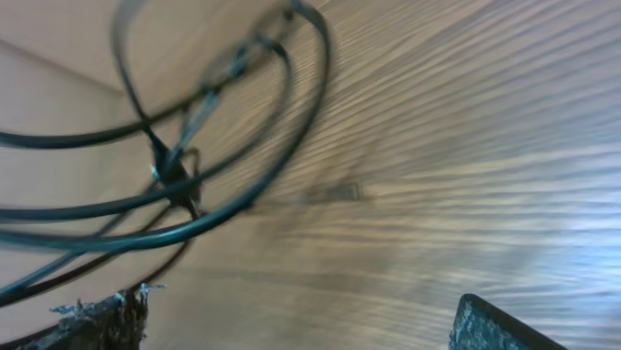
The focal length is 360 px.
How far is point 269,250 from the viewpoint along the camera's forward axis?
0.354 metres

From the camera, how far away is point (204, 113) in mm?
552

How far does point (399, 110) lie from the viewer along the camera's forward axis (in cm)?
28.4

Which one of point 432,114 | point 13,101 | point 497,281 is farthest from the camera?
point 13,101

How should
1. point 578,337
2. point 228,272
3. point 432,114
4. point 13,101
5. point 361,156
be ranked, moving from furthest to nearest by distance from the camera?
point 13,101
point 228,272
point 361,156
point 432,114
point 578,337

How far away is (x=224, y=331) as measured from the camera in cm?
37.3

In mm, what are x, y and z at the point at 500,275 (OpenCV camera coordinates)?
(108, 57, 202)

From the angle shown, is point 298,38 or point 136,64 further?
point 136,64

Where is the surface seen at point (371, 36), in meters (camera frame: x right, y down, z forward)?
(0.056, -0.127, 0.329)

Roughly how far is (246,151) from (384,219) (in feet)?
0.728

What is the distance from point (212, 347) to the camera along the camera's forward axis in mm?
381

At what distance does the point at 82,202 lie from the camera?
91.2 centimetres

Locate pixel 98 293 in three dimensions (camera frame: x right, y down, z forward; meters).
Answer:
(-0.432, 0.241, 0.708)

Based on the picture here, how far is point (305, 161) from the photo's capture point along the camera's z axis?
0.350 metres

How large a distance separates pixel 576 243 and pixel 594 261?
11mm

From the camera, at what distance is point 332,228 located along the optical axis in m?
0.301

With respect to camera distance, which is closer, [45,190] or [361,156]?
[361,156]

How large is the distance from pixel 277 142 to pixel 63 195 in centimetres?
77.4

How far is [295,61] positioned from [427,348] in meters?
0.314

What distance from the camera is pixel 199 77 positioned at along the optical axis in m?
0.605

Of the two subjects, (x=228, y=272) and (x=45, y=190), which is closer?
(x=228, y=272)

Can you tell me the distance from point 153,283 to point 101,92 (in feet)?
2.259

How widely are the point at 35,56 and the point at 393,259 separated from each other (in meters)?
1.001
